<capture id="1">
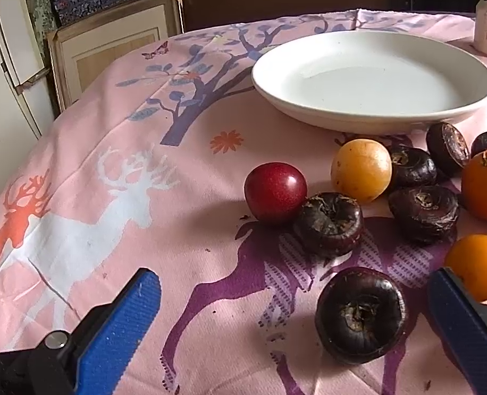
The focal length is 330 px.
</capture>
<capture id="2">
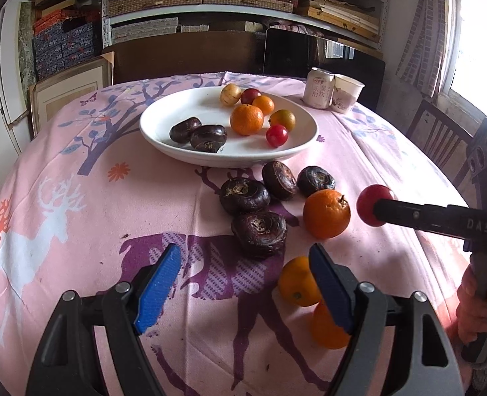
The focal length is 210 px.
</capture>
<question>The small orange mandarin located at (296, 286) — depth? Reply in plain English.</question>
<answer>Roughly 0.115 meters from the viewpoint.</answer>
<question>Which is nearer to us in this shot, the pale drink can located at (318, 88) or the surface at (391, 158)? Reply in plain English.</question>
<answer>The surface at (391, 158) sits closer.</answer>
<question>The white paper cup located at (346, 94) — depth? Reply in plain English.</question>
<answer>Somewhere near 0.372 meters.</answer>
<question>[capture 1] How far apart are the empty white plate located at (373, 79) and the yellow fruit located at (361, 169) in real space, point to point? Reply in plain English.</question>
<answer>0.198 meters</answer>
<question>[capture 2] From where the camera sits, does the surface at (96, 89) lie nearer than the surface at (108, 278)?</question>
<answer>no</answer>
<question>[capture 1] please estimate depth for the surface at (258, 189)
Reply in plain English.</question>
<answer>0.193 meters, roughly.</answer>
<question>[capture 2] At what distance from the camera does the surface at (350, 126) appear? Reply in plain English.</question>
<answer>0.356 meters from the camera.</answer>
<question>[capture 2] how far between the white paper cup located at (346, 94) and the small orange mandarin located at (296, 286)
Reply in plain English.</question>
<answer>Roughly 0.431 meters in a straight line.</answer>
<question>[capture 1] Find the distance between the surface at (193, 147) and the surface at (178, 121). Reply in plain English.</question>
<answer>The distance is about 0.061 meters.</answer>
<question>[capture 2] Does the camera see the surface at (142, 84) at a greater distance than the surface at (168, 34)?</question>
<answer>no</answer>
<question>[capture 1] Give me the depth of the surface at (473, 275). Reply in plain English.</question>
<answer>Depth: 0.121 meters.</answer>
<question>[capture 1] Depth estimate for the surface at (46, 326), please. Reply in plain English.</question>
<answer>0.182 meters.</answer>
